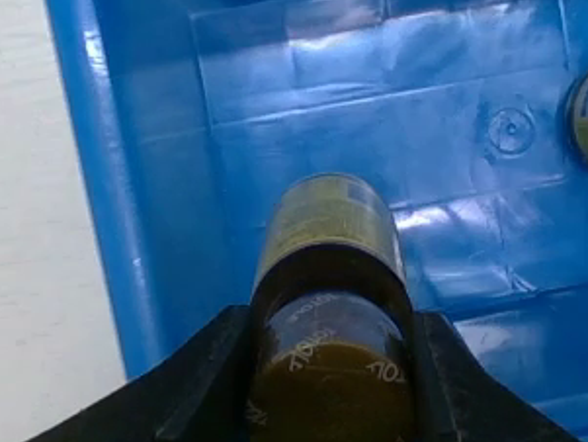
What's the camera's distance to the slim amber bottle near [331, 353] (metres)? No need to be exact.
0.13
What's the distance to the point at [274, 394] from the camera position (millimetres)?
131
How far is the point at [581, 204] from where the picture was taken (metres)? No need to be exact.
0.28
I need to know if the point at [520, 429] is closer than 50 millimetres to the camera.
no
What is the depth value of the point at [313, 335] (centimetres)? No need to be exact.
13
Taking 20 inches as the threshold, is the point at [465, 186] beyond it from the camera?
no
